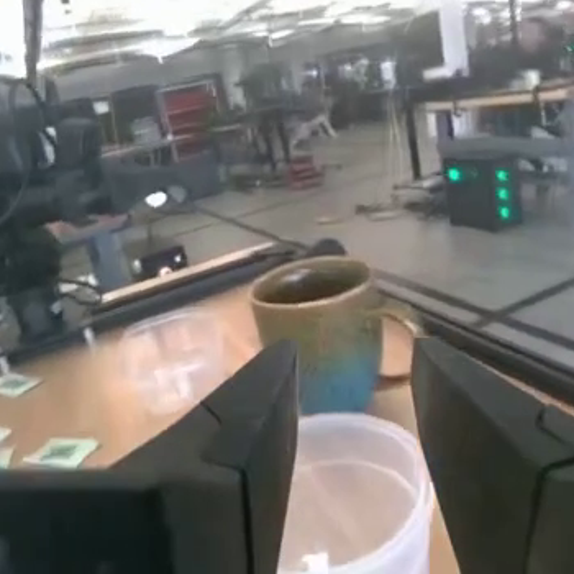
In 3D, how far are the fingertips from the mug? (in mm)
It's 275 mm.
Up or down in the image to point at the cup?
Go down to aim at the cup.
